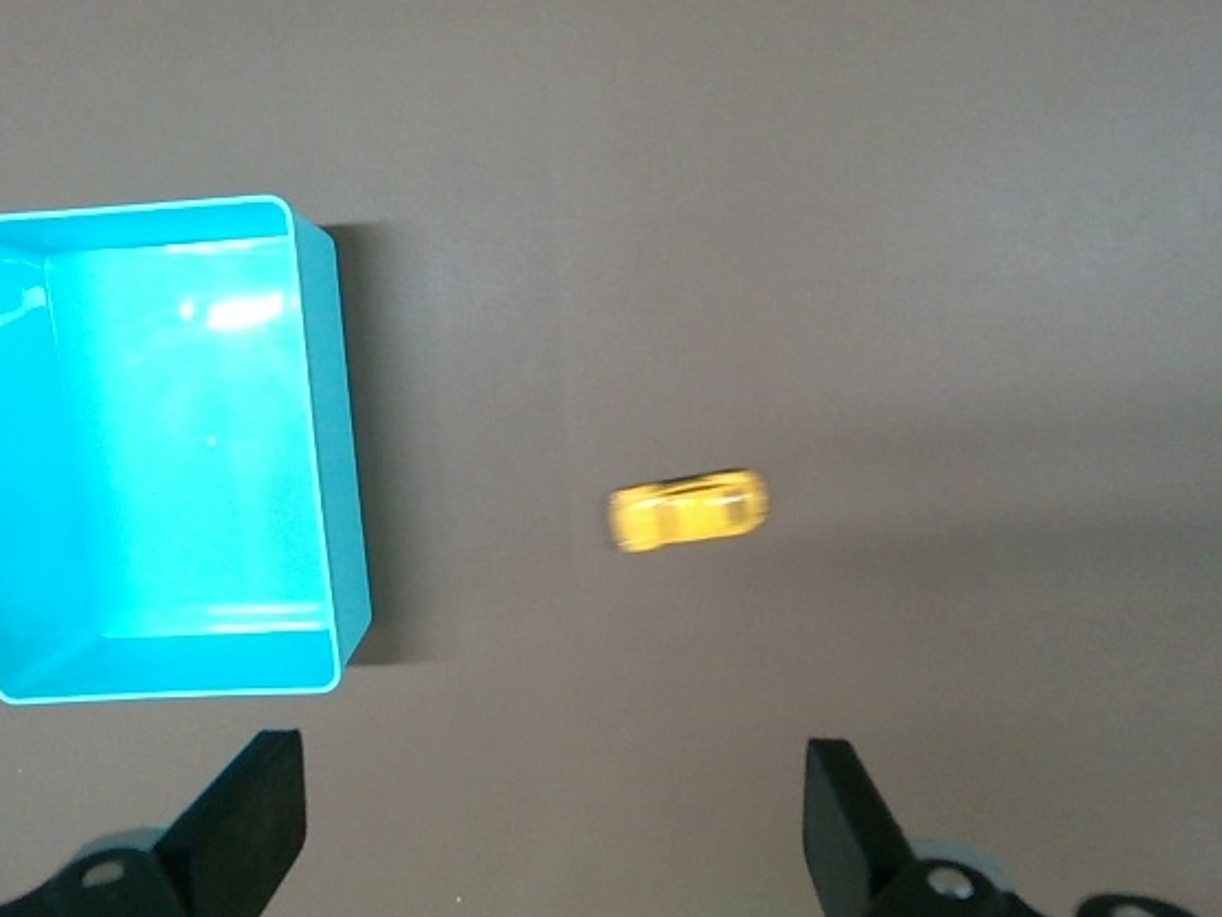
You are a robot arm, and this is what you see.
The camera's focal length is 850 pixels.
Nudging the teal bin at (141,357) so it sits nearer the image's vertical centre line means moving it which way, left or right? Right
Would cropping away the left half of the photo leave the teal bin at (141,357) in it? No
